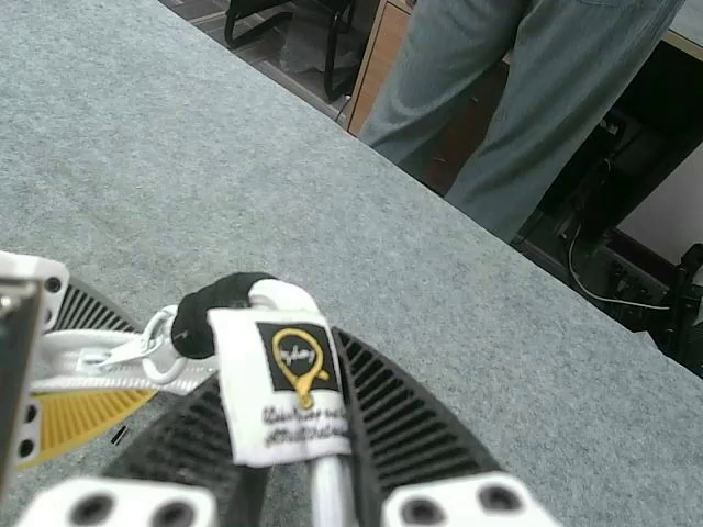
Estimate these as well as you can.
Along the camera's viewing axis, pixel 289,231 is 46.6 cm out.
For pixel 105,317 versus pixel 406,82, closer to the camera is pixel 105,317.
Pixel 634,247 sits deeper in the scene than pixel 690,27, by 52.9 cm.
The camera sees pixel 545,320 at a depth of 47.8 cm.
The image puts pixel 107,288 at a depth of 38.7 cm.
